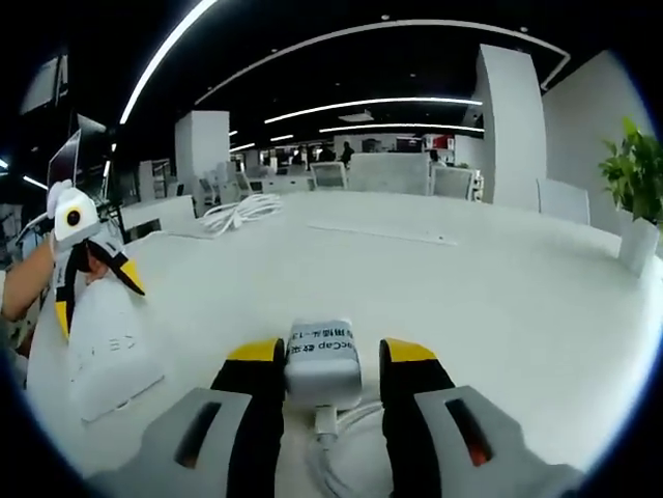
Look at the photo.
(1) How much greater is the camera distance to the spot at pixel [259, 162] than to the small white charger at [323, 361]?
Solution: Around 16.0 feet, I think.
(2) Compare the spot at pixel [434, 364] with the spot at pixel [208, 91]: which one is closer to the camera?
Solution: The spot at pixel [434, 364], it seems.
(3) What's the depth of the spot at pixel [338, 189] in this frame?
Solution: 8.2 feet or so.
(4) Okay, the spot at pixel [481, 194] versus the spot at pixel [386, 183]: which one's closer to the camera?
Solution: Looks like the spot at pixel [386, 183].
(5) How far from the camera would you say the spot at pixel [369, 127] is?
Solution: Around 14.7 feet.
